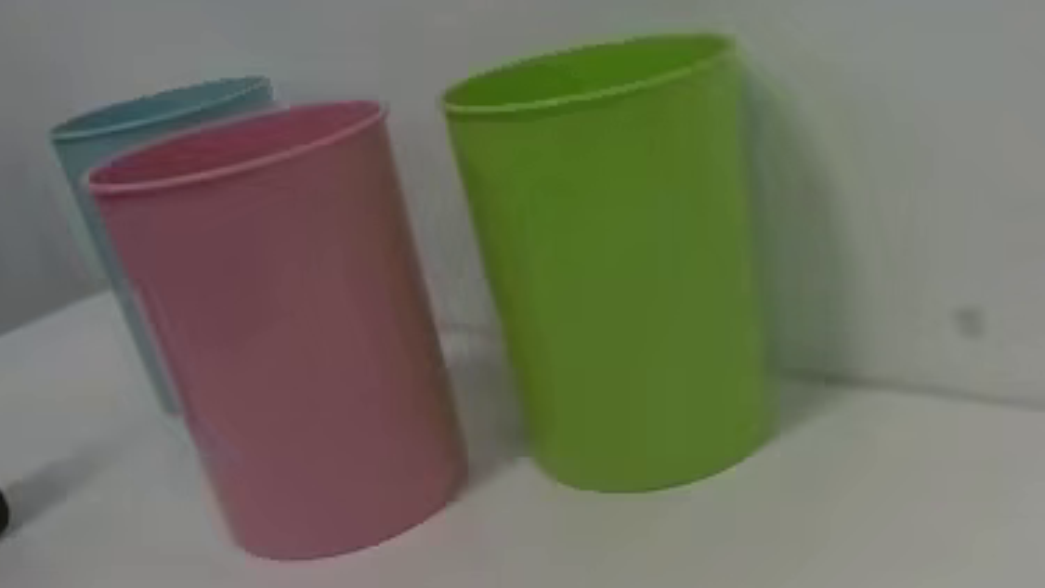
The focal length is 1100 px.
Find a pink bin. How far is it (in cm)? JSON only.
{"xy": [288, 302], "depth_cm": 54.5}
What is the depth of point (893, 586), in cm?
49.1
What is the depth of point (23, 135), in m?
1.123
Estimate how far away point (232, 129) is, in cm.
66.3
